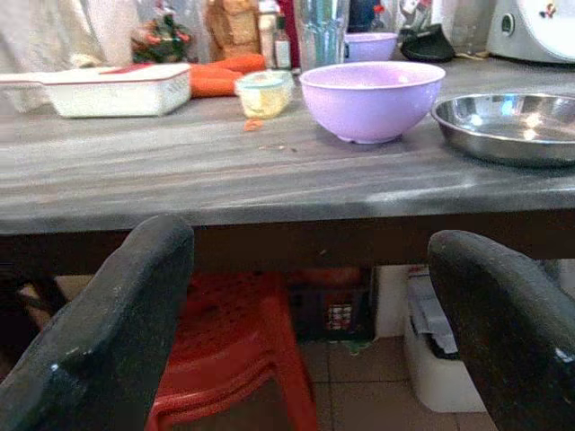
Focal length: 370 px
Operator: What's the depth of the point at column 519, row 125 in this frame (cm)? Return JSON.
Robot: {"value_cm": 36.2}
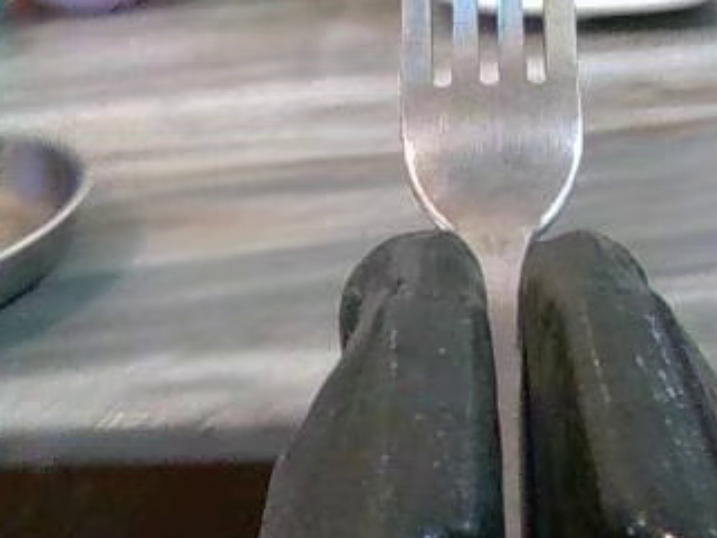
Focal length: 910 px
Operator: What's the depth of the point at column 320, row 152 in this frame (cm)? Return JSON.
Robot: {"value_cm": 44.5}
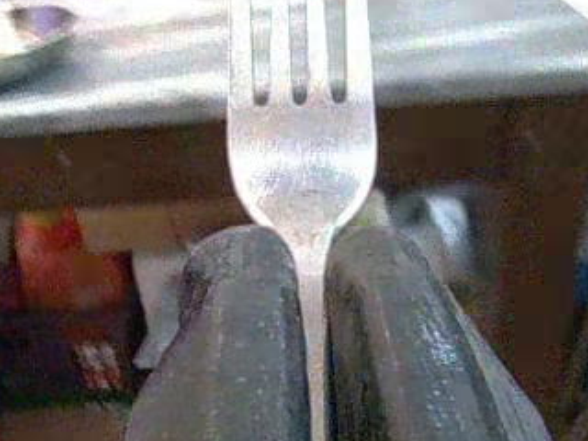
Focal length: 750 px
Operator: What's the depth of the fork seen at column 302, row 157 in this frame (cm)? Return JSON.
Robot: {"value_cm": 11.3}
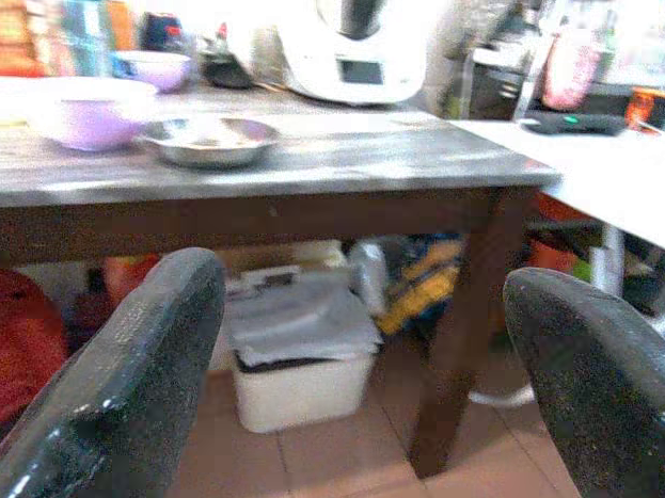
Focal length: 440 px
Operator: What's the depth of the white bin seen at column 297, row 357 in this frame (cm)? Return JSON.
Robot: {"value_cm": 91.6}
